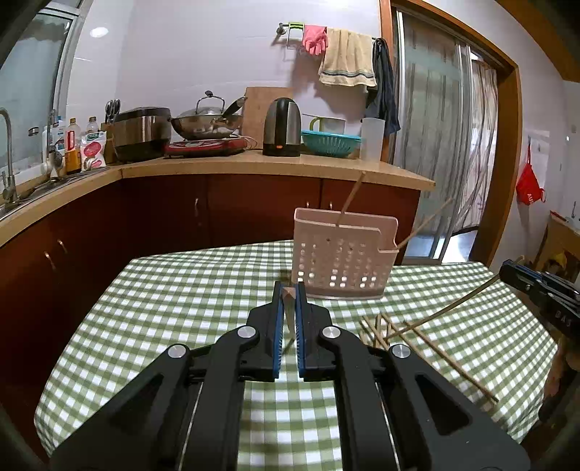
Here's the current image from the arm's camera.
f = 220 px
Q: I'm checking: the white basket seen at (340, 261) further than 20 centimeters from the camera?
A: yes
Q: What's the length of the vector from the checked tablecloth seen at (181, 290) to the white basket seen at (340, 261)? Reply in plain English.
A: The checked tablecloth seen at (181, 290) and the white basket seen at (340, 261) are 30 centimeters apart.
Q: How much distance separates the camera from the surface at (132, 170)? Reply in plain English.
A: The camera is separated from the surface at (132, 170) by 62 centimeters.
